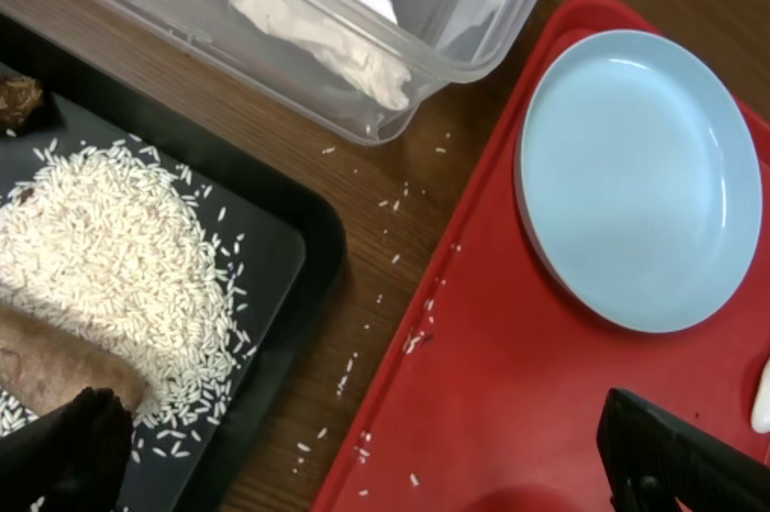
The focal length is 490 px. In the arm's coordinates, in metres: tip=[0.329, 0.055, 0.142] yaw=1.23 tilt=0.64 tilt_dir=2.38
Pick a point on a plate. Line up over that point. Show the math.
Plate: pixel (638, 176)
Where the gripper would land: (273, 346)
Gap right in the image ≈ 0.230 m
Gap up in the image ≈ 0.102 m
Image right, in the arm's axes = (cos(yaw), sin(yaw)) = (cos(1.23), sin(1.23)) = (0.334, 0.942)
Image up, in the arm's axes = (-sin(yaw), cos(yaw)) = (-0.942, 0.334)
Move = gap right × image right + gap up × image up = 0.230 × (0.334, 0.942) + 0.102 × (-0.942, 0.334) = (-0.019, 0.251) m
Goal = tip + move = (0.329, 0.055) + (-0.019, 0.251) = (0.310, 0.306) m
Distance to move = √((-0.019)² + 0.251²) = 0.252 m
Lined up before the move (within 0.02 m)? 0.252 ≥ 0.02, so no
